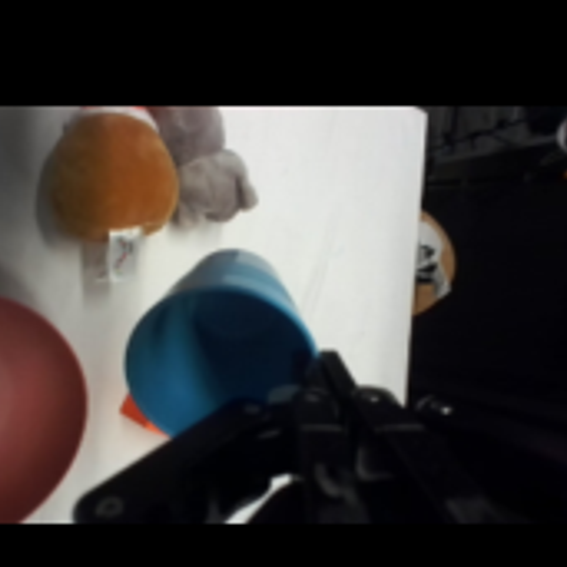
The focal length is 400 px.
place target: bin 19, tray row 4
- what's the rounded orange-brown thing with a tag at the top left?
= a plush toy
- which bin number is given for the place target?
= The place target is bin 19.
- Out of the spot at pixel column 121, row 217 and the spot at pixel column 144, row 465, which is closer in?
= spot at pixel column 144, row 465
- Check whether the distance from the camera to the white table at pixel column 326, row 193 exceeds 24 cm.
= Yes
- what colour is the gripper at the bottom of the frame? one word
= Black
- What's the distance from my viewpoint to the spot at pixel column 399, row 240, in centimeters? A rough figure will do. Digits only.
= 71
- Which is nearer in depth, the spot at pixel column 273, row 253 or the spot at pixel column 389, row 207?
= spot at pixel column 273, row 253
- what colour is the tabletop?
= The tabletop is white.
